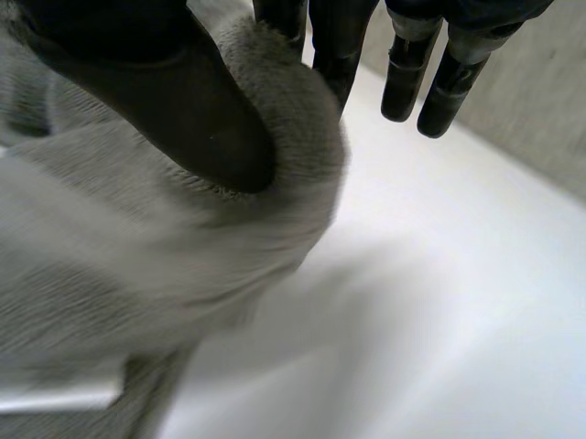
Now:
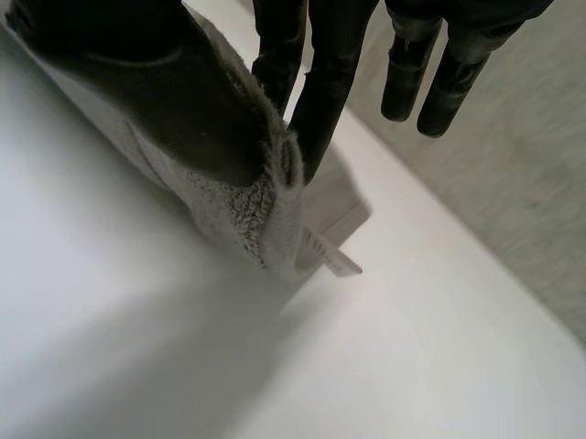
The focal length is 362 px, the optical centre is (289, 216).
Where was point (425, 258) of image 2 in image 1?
out of view
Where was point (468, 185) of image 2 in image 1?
out of view
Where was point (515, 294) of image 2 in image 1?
out of view
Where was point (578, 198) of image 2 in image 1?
out of view
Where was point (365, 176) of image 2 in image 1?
[504, 207]
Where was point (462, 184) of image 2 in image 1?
out of view
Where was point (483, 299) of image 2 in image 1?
out of view
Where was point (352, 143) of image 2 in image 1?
[477, 168]
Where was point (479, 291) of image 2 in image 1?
out of view
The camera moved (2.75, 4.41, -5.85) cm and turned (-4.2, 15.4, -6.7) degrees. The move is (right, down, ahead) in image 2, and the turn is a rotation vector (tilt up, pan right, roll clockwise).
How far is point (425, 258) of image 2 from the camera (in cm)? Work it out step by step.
Match in image 1: out of view, so can't triangulate
Depth ≈ 53.8 cm
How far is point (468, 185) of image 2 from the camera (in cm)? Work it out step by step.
Match in image 1: out of view, so can't triangulate
Depth ≈ 63.9 cm
